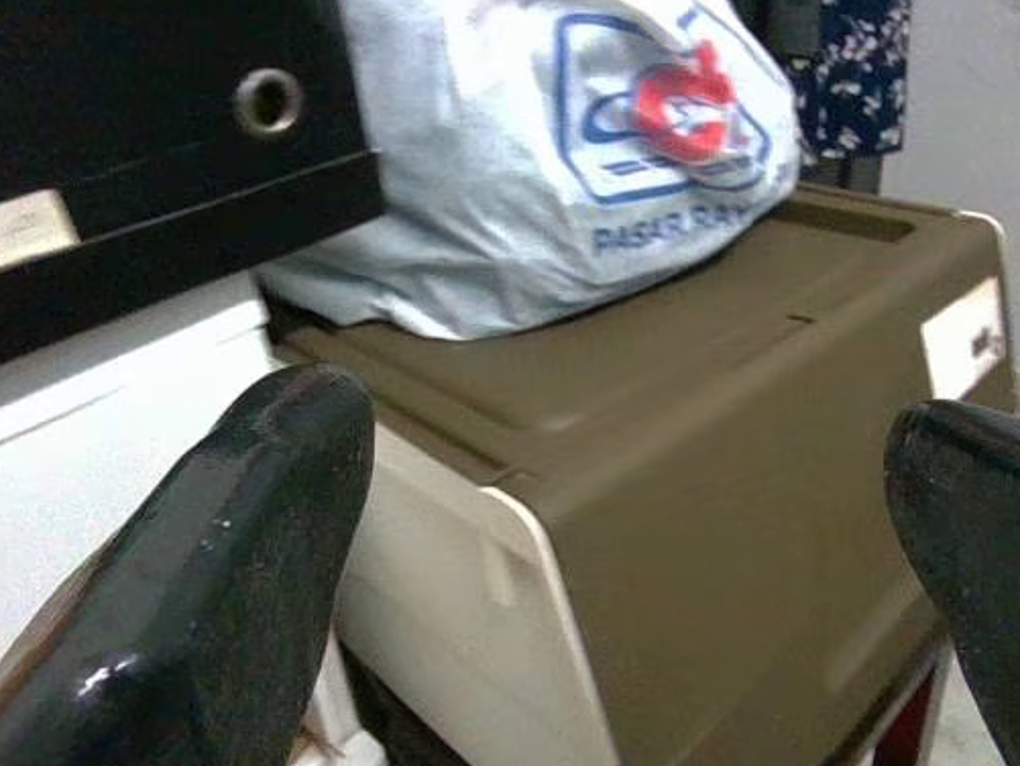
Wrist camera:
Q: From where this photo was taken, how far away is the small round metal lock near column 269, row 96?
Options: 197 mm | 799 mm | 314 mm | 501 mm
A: 314 mm
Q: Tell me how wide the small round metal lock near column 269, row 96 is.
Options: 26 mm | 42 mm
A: 26 mm
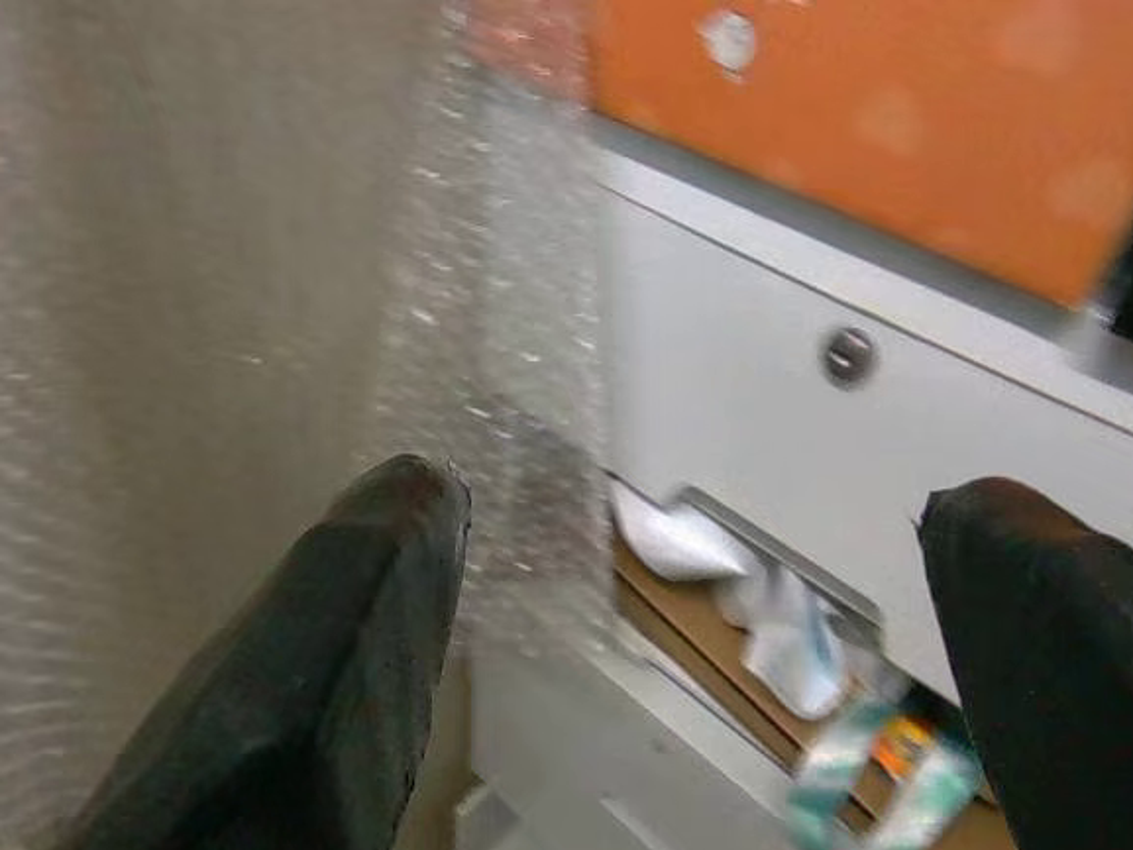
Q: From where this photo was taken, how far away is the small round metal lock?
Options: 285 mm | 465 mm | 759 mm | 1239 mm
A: 285 mm
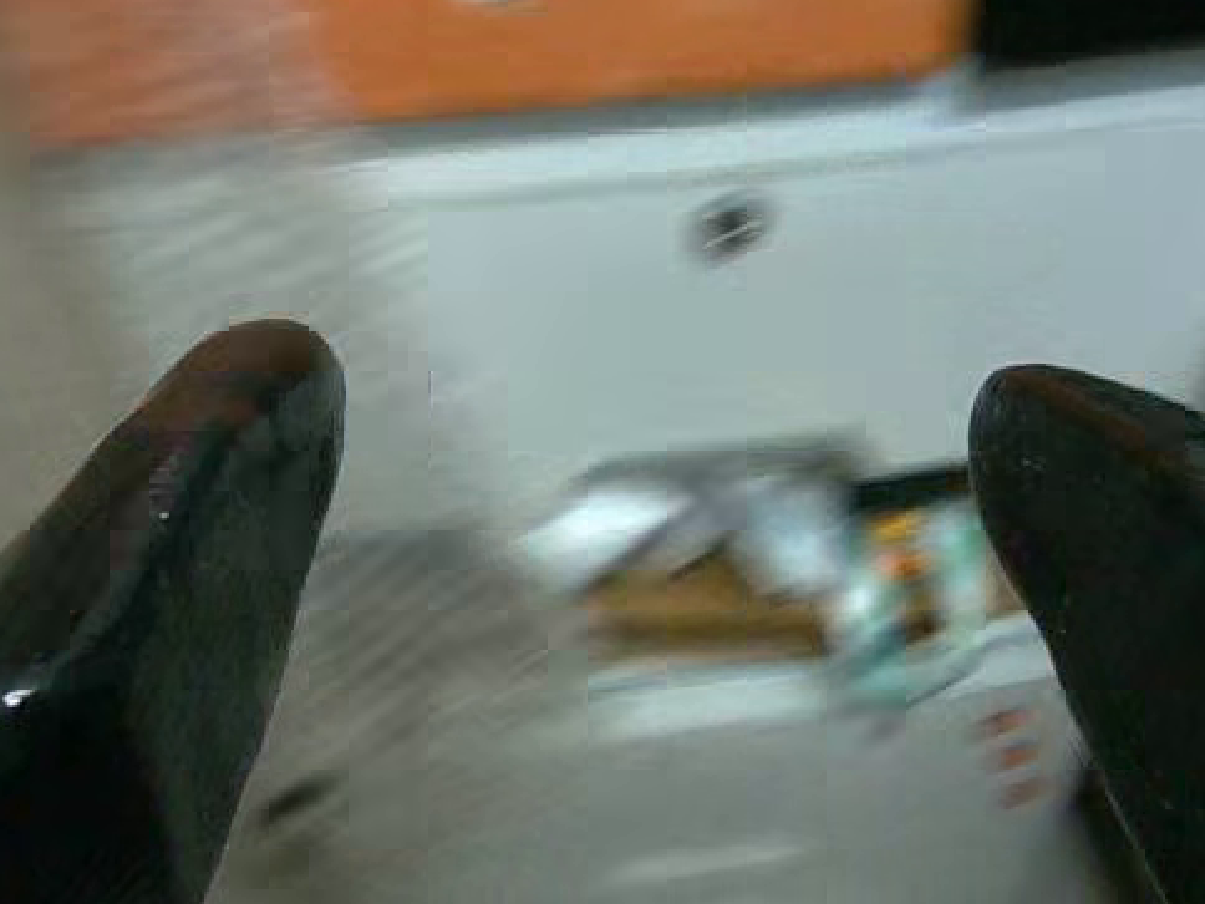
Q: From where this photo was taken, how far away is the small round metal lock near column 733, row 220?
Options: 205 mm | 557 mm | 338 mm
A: 338 mm
